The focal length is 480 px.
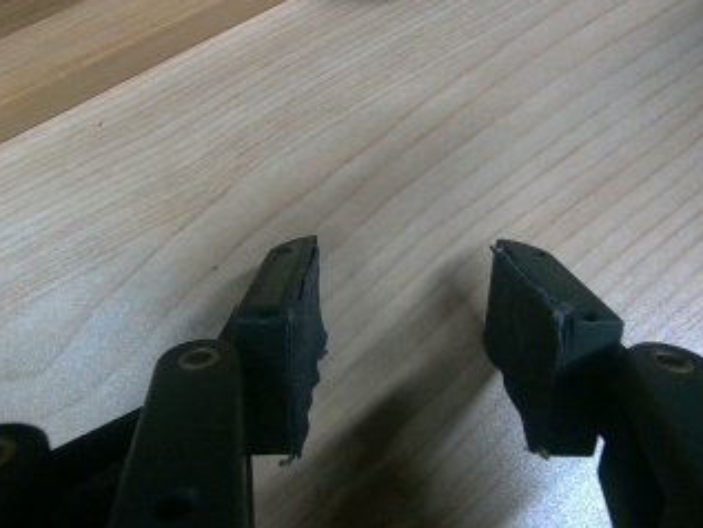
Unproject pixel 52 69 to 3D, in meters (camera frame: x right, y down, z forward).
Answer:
(-0.076, -0.050, 0.124)

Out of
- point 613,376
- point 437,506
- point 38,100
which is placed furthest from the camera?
point 38,100

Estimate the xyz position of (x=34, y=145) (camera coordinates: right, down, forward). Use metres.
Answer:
(-0.084, -0.031, 0.128)

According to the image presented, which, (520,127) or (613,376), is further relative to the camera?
(520,127)

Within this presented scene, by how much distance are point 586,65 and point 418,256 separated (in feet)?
0.25

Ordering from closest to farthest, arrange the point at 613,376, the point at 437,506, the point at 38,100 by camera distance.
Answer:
the point at 613,376 < the point at 437,506 < the point at 38,100

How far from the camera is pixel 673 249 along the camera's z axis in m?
0.12

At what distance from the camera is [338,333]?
0.362 feet

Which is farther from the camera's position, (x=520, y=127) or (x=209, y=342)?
(x=520, y=127)

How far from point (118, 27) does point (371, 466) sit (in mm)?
127

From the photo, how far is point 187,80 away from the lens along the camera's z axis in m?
0.14

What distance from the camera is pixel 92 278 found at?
0.12m

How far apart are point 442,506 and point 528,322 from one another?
0.152 feet

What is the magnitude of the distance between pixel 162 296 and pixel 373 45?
9.0 centimetres

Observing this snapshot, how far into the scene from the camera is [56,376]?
0.355 ft

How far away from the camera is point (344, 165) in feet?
0.41

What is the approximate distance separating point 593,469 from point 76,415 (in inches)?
4.37

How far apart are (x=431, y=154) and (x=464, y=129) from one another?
1.2 cm

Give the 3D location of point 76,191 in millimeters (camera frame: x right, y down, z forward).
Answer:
(-70, -18, 123)

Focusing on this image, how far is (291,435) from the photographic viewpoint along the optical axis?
7.6cm

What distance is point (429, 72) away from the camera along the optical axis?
135 mm

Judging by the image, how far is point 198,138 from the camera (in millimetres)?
128

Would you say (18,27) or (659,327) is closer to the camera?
(659,327)
